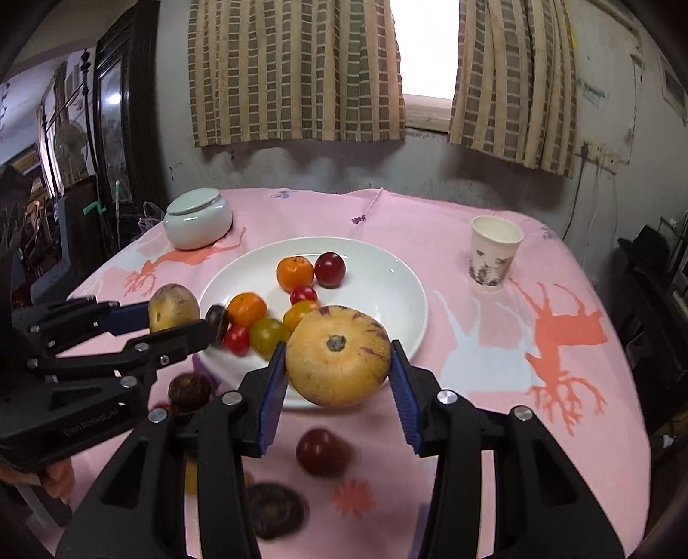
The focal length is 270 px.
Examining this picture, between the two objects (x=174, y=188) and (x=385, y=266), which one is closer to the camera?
(x=385, y=266)

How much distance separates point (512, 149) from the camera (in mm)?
598

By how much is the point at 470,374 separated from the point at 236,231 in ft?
1.422

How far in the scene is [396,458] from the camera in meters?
0.171

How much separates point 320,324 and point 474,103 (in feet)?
2.827

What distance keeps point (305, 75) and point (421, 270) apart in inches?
32.16

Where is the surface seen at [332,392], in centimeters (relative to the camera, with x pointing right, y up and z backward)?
(-0.3, -4.3, -9.6)

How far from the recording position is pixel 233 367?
23.0 cm

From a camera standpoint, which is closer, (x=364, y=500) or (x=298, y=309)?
(x=364, y=500)

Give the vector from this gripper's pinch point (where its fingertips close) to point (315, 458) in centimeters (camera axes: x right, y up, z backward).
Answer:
(-1.8, -8.5, -2.2)

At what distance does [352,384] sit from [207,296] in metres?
0.251

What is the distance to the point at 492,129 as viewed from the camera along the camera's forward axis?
0.620m

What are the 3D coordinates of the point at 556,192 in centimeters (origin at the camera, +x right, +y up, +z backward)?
(82.7, 33.9, -71.7)

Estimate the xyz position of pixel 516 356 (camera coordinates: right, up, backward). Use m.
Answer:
(0.186, -0.080, -0.227)

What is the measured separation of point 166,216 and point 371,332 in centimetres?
47.1

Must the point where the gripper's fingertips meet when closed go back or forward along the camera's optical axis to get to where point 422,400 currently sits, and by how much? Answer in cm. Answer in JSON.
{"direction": "back", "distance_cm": 5.1}

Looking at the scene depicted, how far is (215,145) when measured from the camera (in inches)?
40.92

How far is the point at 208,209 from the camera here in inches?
16.20

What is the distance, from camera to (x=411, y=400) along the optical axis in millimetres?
80

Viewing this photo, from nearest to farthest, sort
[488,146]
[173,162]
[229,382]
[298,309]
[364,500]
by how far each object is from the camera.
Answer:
[364,500] → [229,382] → [298,309] → [488,146] → [173,162]

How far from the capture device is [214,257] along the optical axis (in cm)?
39.4

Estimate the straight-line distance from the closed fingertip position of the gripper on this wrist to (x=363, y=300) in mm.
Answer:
184

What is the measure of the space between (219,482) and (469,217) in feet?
1.768

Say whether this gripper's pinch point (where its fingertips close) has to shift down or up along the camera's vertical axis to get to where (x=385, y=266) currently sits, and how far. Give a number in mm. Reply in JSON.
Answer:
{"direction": "up", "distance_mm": 55}

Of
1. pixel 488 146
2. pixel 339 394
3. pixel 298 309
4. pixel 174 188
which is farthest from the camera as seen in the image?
pixel 174 188

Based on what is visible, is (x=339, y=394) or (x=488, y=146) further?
(x=488, y=146)

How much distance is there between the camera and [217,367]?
211mm
